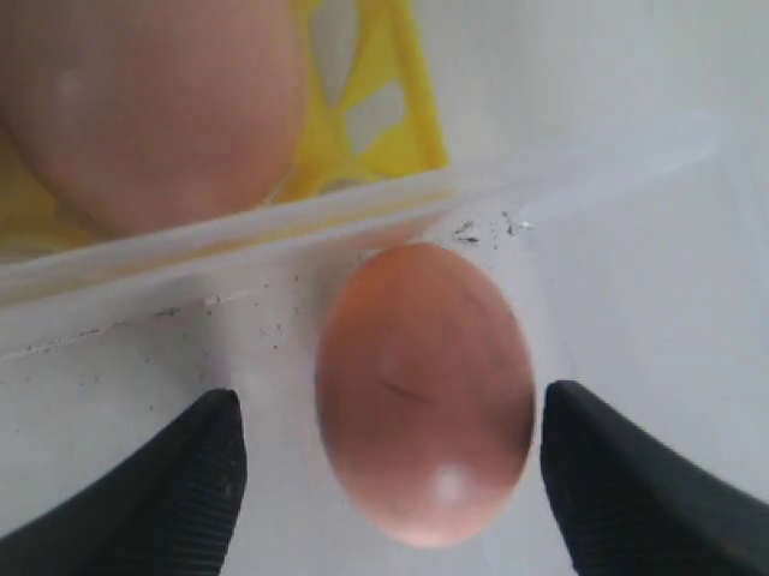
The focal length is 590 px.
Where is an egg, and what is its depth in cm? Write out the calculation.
Position in the image: (423, 389)
Edges: (418, 244), (434, 546)
Size in the image = √((434 − 418)² + (546 − 244)²) = 302 px
Actual size ≈ 5.5 cm
Distance = focal length × actual size ÷ size in the image = 590 × 5.5 ÷ 302 = 10.7 cm
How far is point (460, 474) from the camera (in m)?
0.099
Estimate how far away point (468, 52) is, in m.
0.161
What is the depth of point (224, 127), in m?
0.078
